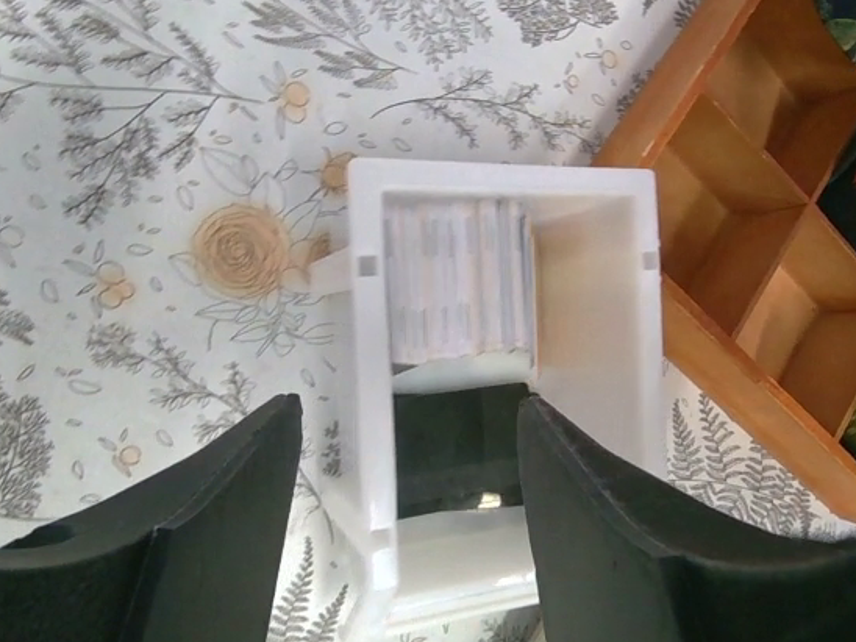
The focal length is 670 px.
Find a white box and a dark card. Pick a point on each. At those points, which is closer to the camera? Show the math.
White box: at (599, 336), depth: about 27.7 cm
Dark card: at (458, 460), depth: about 30.6 cm
Comparison: 27.7 < 30.6
Closer: white box
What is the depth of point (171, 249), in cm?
26.9
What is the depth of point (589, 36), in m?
0.338
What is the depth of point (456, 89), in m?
0.313
